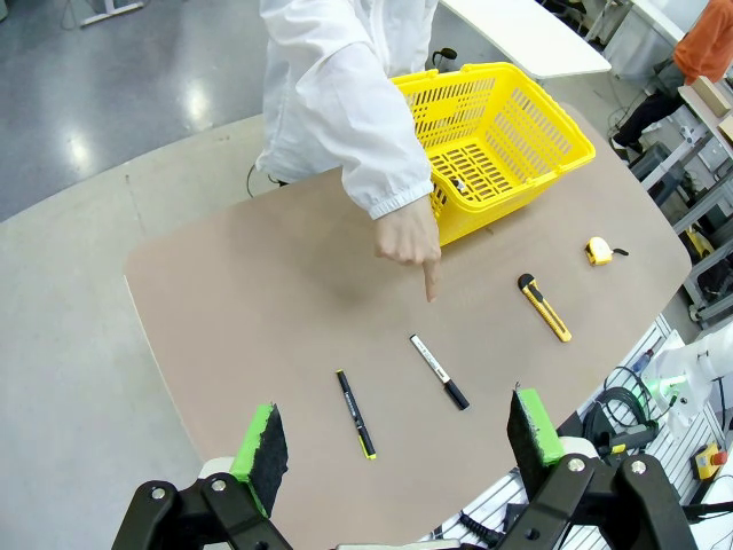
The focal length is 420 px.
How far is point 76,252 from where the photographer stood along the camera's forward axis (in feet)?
4.75

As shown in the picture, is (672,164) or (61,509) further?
(672,164)

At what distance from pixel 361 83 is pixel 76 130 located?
208.9 cm

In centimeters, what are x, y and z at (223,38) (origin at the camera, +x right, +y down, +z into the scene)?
(-90.5, -154.9, 225.3)

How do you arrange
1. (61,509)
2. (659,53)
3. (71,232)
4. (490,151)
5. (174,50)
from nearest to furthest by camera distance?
(490,151) < (61,509) < (71,232) < (174,50) < (659,53)

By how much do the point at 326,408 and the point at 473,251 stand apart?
14.76 inches

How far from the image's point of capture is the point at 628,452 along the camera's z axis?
74.7 centimetres

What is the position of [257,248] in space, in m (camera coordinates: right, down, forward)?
(-0.171, -0.050, 0.644)

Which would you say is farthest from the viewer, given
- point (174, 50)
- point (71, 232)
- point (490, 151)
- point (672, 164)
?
point (174, 50)

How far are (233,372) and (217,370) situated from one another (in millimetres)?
24

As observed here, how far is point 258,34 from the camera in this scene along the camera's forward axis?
7.637 feet

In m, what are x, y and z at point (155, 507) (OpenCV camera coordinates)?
(-0.052, 0.057, 0.084)

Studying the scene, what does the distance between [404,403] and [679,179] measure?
2.46m

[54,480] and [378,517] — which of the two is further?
[54,480]

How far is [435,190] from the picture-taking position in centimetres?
58.0

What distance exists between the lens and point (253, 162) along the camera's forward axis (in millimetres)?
1789

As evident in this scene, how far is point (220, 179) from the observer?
172.6 centimetres

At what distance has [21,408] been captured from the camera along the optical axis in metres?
1.13

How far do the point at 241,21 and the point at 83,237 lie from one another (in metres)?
1.85

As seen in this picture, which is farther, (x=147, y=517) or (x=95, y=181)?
(x=95, y=181)

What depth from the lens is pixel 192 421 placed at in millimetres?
516

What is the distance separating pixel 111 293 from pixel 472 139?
54.70 inches

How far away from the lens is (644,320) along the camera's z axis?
0.75m
